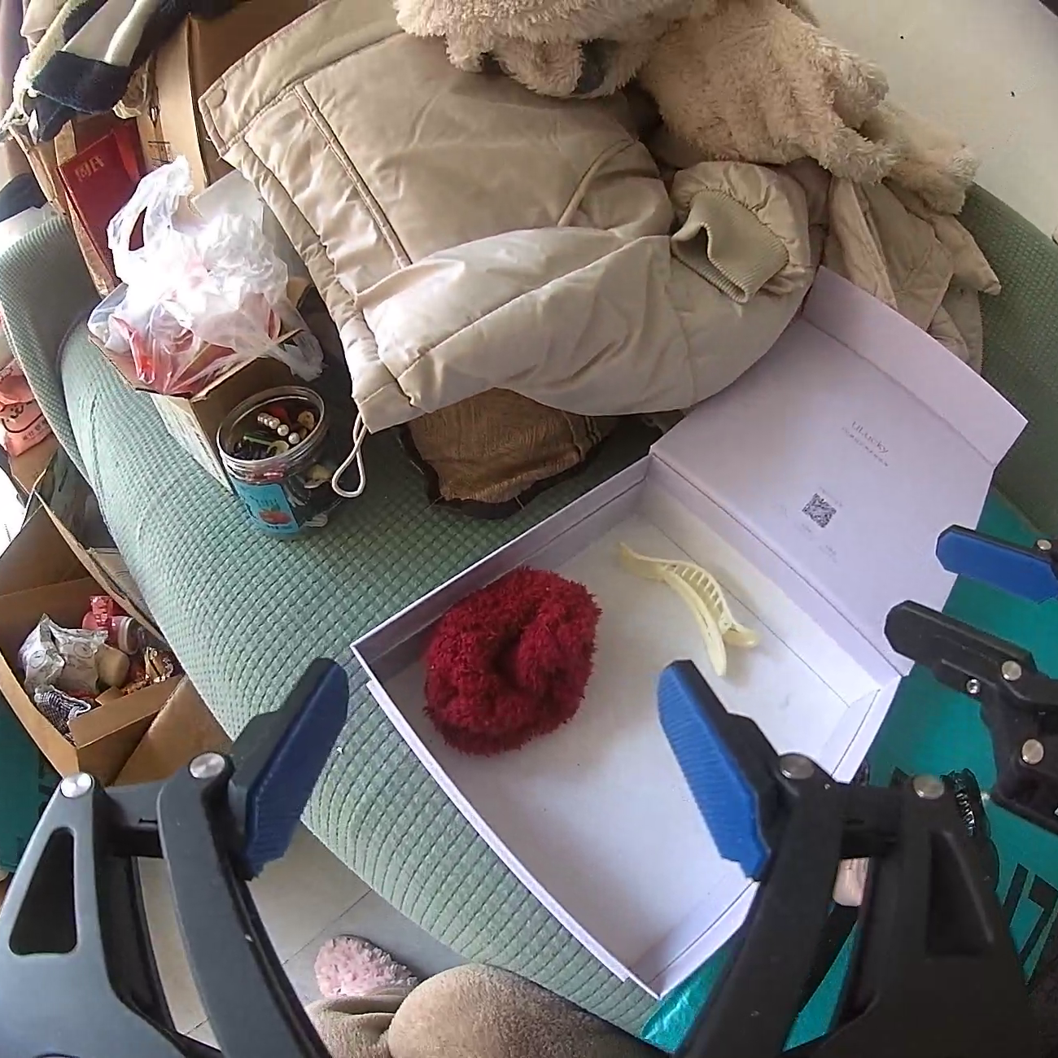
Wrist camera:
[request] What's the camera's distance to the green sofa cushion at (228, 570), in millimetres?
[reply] ~318 mm
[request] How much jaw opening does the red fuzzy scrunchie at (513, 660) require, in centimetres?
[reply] ~10.3 cm
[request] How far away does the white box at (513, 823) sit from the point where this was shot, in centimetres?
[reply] ~22.8 cm
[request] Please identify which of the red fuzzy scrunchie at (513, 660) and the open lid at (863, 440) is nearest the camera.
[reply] the red fuzzy scrunchie
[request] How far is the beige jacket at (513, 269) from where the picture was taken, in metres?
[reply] ~0.233 m
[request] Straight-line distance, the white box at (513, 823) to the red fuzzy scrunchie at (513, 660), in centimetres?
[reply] ~8.9 cm
